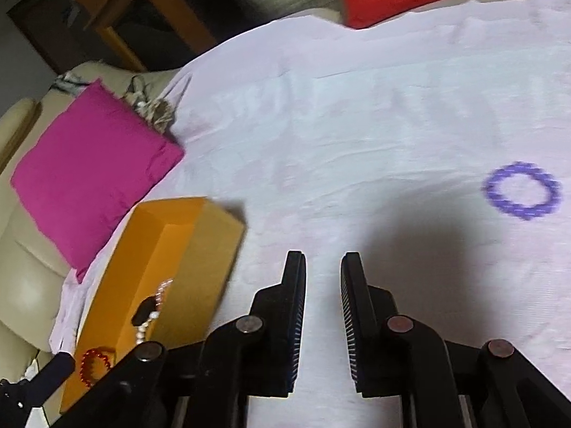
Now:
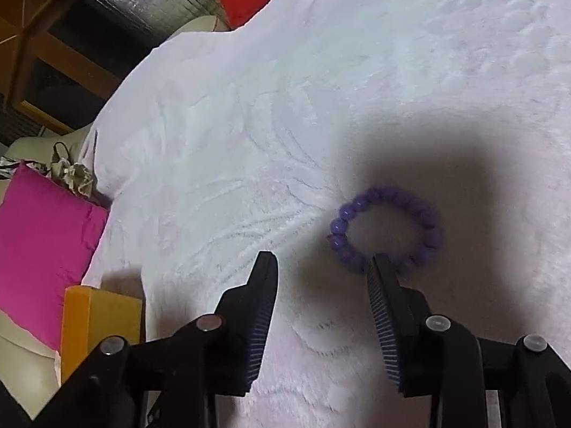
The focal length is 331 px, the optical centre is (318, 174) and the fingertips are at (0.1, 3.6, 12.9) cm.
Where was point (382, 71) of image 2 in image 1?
[521, 96]
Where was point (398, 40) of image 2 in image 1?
[532, 79]
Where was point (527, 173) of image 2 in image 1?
out of view
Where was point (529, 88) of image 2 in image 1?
out of view
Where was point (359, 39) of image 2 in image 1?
[501, 69]
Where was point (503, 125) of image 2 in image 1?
out of view
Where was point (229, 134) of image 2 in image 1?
[375, 108]
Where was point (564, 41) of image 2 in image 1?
out of view
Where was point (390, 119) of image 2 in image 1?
[528, 126]
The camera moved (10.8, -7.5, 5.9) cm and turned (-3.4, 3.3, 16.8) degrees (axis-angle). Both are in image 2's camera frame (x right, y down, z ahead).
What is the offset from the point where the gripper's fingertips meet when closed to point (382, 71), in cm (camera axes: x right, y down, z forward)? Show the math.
Same point in image 1: (521, 96)
Lens distortion: too large to triangulate
Estimated depth ~ 22.4 cm
Right of the camera ~ 4.6 cm
Down from the camera ~ -7.3 cm
From the fingertips = (right, down, depth) - fingertips = (4.6, -7.3, 22.4) - (0.1, 3.6, 12.9) = (4.5, -10.9, 9.5) cm
Between the fingers? no
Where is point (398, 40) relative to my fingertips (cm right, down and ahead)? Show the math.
Same point in image 1: (532, 79)
Lens distortion: too large to triangulate
Estimated depth ~ 22.8 cm
Right of the camera ~ 6.0 cm
Down from the camera ~ -10.0 cm
From the fingertips = (right, down, depth) - fingertips = (6.0, -10.0, 22.8) - (0.1, 3.6, 12.9) = (5.9, -13.6, 9.9) cm
Between the fingers? no
